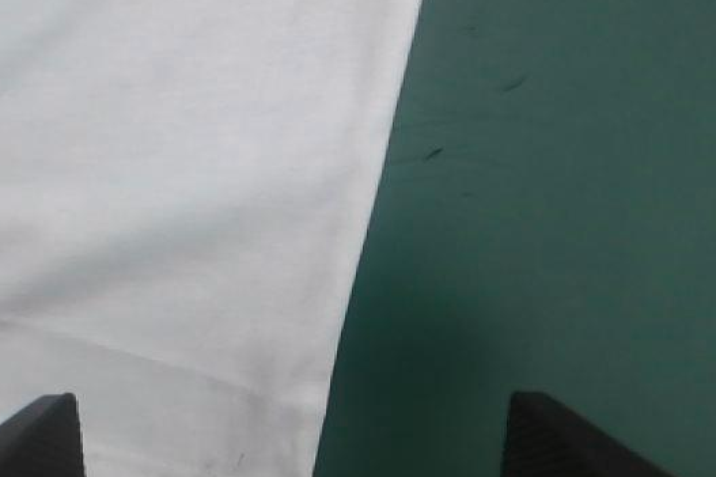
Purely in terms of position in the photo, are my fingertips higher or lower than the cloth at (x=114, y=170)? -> lower
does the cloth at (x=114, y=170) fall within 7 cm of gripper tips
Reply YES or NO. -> NO
